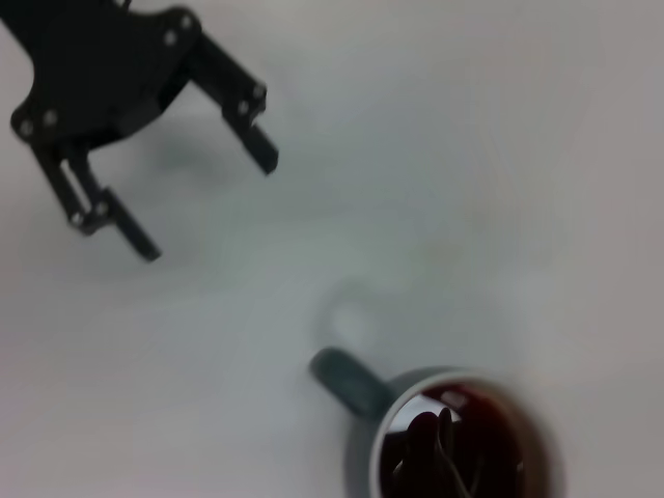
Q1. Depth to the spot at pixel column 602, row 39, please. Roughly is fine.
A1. 0.40 m

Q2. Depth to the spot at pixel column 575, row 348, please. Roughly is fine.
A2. 0.35 m

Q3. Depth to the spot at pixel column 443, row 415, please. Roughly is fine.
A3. 0.31 m

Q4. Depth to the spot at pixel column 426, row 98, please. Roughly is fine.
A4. 0.38 m

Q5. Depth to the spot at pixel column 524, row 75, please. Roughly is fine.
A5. 0.39 m

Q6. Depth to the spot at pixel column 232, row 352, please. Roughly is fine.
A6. 0.34 m

